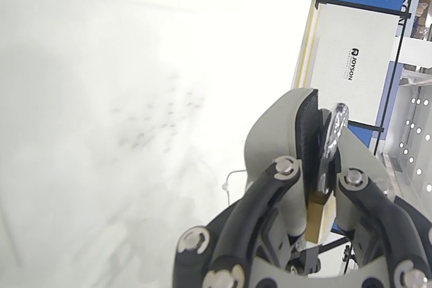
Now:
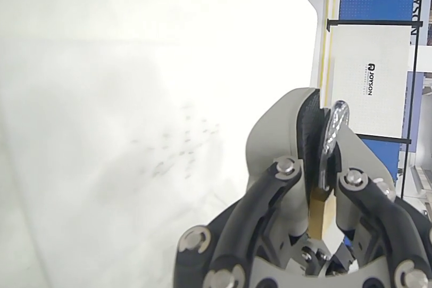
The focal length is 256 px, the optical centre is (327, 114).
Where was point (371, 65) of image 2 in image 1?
[354, 50]
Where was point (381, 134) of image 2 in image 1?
[356, 120]
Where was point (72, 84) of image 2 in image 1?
[54, 43]
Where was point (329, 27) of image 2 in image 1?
[318, 5]
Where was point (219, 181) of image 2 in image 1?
[199, 156]
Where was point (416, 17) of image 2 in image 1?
[405, 8]
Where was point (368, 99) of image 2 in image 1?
[348, 84]
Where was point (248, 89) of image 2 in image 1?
[236, 63]
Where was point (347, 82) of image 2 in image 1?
[329, 64]
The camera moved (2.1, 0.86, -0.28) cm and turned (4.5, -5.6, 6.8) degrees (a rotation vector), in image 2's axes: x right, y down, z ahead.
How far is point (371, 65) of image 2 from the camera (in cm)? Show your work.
In image 1: (354, 50)
Lens distortion: small
With the camera's turn undone = (354, 50) rotated by (-4.5, 5.6, -6.8) degrees = (372, 66)
Disparity in x = 372 - 371 = 1 px, too small to triangulate
Depth ≈ 315.1 cm
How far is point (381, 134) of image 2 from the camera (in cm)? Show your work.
In image 1: (356, 120)
Lens distortion: small
With the camera's turn undone = (356, 120) rotated by (-4.5, 5.6, -6.8) degrees = (384, 135)
Disparity in x = 384 - 381 = 3 px, too small to triangulate
Depth ≈ 315.0 cm
